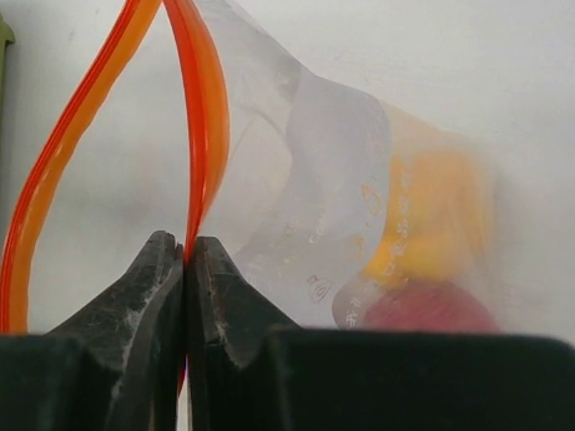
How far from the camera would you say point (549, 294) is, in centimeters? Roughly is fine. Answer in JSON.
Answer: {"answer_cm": 34}
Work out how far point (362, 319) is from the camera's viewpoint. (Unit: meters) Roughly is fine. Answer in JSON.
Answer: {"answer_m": 0.32}
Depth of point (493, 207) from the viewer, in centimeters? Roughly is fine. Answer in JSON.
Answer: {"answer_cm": 36}
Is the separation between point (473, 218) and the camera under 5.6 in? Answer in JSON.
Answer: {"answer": false}
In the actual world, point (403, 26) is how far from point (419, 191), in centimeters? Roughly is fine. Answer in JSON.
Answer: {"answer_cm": 13}
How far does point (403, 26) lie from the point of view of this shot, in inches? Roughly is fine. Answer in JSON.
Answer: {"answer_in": 16}
